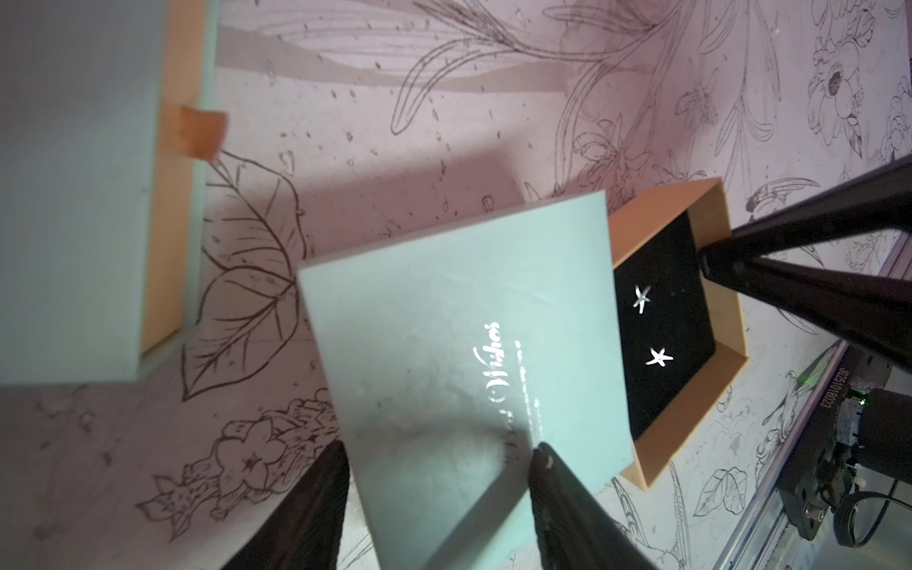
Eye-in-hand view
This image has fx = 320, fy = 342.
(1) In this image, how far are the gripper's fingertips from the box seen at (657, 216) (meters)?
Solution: Approx. 0.119m
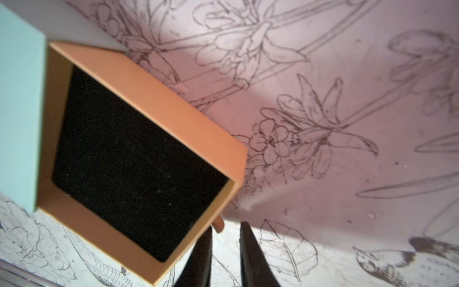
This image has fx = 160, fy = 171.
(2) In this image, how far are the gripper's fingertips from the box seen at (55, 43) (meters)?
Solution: Approx. 0.108m
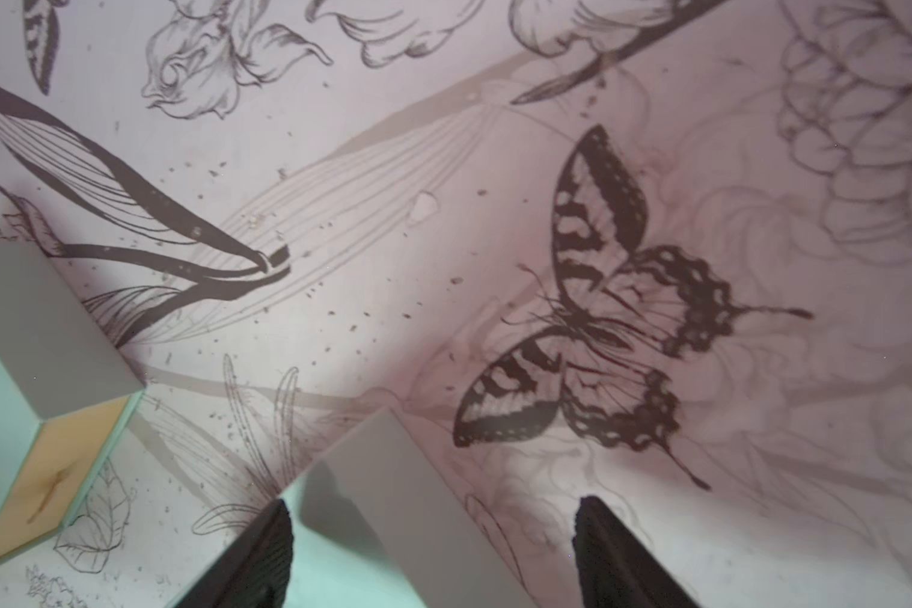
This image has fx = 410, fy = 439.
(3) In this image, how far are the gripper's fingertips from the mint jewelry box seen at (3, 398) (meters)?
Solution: Approx. 0.156m
